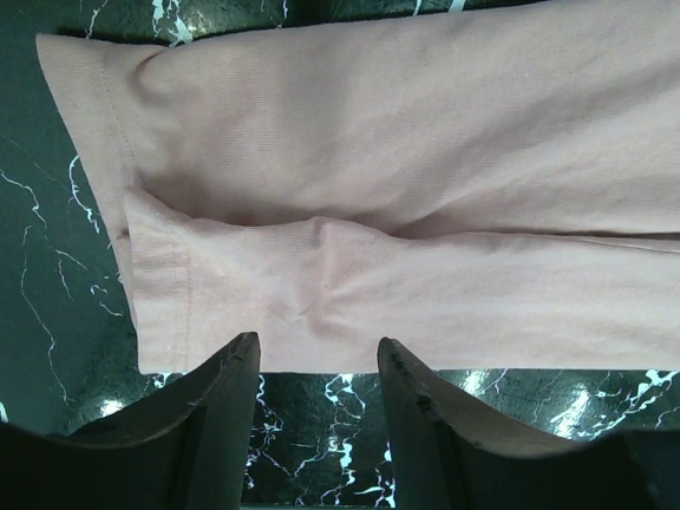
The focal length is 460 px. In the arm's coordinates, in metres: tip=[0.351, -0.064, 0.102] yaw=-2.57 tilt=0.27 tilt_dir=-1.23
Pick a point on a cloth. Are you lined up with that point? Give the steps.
Cloth: pixel (469, 188)
Going straight down, the gripper lands at: (312, 246)
Error right in the picture ≈ 0.070 m
Error up in the picture ≈ 0.023 m
Picture right, in the arm's axes = (cos(yaw), sin(yaw)) = (cos(-2.57), sin(-2.57)) = (-0.841, -0.541)
Picture up, in the arm's axes = (-sin(yaw), cos(yaw)) = (0.541, -0.841)
Move = error right × picture right + error up × picture up = 0.070 × (-0.841, -0.541) + 0.023 × (0.541, -0.841) = (-0.046, -0.057) m
Goal = tip + move = (0.351, -0.064) + (-0.046, -0.057) = (0.305, -0.121) m
Distance to move = √((-0.046)² + (-0.057)²) = 0.073 m
Lined up (within 0.02 m)? 0.073 ≥ 0.02, so no
